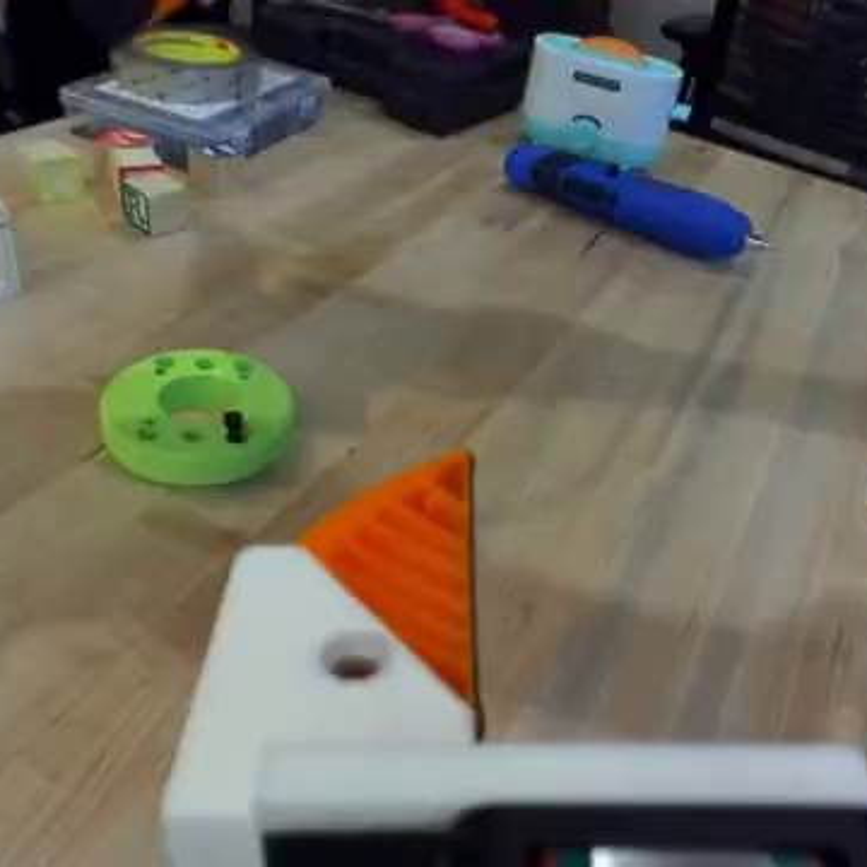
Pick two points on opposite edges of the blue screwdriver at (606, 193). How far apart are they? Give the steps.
Actual size ≈ 22.7 cm
Edge pixels: (507, 161), (768, 247)
Size in the image = √((768 - 507)² + (247 - 161)²) = 275 px
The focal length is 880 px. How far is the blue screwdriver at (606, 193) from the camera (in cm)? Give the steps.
Distance = focal length × actual size / size in the image = 880 × 22.7 / 275 = 72.6 cm
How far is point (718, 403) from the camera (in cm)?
52.8
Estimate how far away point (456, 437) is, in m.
0.46
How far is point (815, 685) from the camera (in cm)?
36.7
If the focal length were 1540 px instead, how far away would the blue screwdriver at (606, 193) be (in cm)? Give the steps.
Distance = focal length × actual size / size in the image = 1540 × 22.7 / 275 = 127.1 cm
